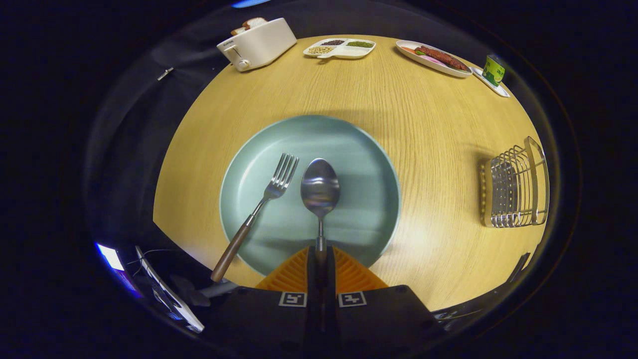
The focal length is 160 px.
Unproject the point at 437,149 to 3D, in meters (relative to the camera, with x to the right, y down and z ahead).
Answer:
(0.146, -0.054, 0.166)

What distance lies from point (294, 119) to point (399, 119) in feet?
0.454

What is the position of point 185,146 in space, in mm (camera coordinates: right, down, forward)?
(-332, -109, 280)

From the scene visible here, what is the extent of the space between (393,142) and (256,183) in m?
0.182

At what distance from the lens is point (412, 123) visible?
0.180 m

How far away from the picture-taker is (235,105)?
0.267 metres

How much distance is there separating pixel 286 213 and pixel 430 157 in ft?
0.629

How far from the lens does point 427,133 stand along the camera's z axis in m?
0.173

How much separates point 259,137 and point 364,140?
130 mm

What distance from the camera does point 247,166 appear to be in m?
0.201

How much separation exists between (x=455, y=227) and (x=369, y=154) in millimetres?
145

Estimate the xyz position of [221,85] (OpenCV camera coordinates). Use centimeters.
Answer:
(-30.6, -35.1, 32.6)

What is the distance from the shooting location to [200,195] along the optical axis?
0.230 meters

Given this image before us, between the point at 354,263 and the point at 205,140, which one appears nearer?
the point at 354,263

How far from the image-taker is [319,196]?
0.541 ft

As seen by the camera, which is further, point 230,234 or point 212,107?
point 212,107

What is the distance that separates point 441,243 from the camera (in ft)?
0.461

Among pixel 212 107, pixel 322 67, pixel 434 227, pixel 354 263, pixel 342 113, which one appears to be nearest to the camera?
pixel 354 263

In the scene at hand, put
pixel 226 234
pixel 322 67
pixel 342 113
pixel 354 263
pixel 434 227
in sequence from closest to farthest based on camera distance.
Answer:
1. pixel 354 263
2. pixel 434 227
3. pixel 226 234
4. pixel 342 113
5. pixel 322 67

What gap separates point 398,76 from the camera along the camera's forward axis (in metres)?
0.206

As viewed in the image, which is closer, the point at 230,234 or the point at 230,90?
the point at 230,234

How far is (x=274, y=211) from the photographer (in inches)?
7.45

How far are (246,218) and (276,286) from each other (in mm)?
136
